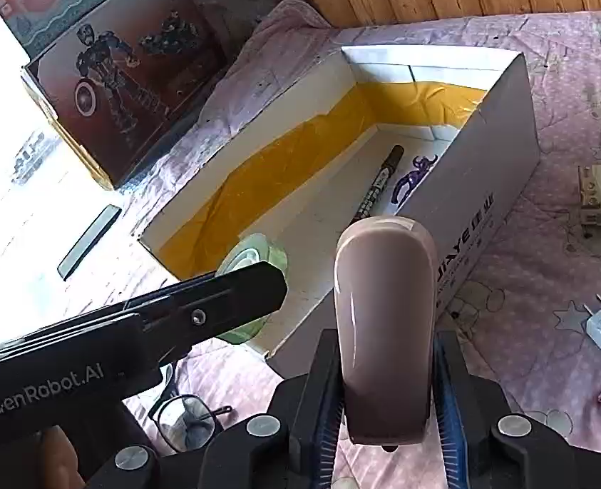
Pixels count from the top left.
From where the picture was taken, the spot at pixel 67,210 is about 38 inches away.
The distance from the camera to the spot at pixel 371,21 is 32 inches.
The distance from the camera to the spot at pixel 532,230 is 13 inches.
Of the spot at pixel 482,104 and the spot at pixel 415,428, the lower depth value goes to the spot at pixel 415,428.
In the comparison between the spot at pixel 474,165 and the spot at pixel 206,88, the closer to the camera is the spot at pixel 474,165.
